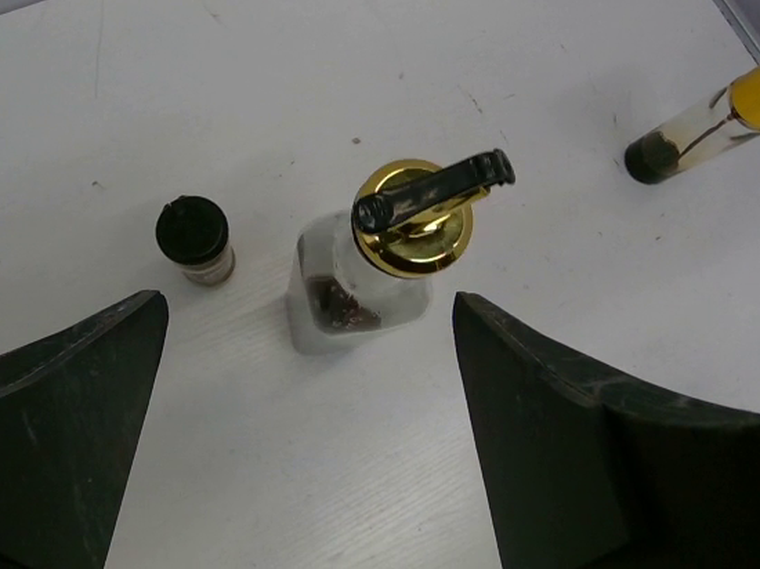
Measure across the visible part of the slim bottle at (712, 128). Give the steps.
Actual size ≈ 3.8 cm
Edges: (698, 104), (725, 149)
Apparent size = sqrt((725 - 698)^2 + (149 - 104)^2) = 52 px
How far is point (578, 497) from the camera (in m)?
0.07
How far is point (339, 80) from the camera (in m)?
0.46
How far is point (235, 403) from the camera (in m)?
0.39
